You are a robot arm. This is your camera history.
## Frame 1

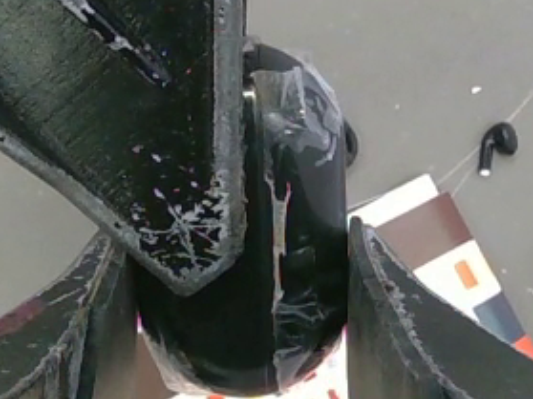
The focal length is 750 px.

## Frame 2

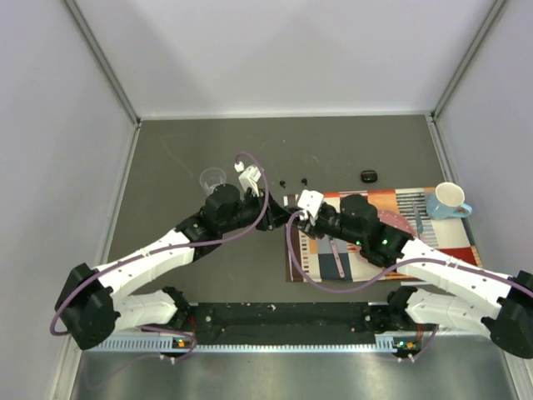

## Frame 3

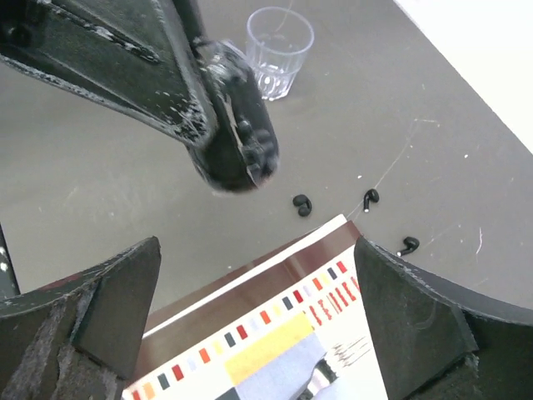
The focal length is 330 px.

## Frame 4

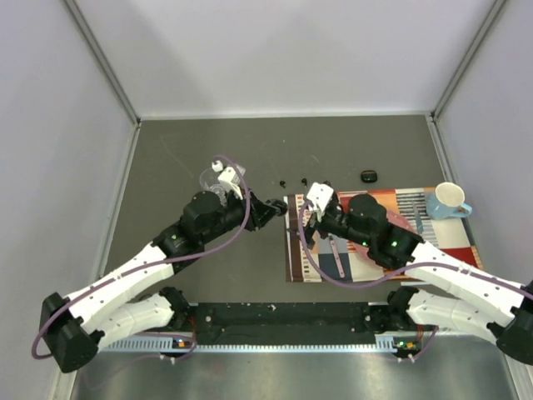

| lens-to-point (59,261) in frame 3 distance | 0.329m |
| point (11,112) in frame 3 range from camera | 0.387m |
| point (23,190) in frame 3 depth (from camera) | 0.351m |
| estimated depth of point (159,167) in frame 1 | 0.115m |
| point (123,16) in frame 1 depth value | 0.105m |
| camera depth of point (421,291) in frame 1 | 0.109m |
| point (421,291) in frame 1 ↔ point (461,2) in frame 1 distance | 0.357m |
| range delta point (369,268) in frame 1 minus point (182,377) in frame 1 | -0.020m |
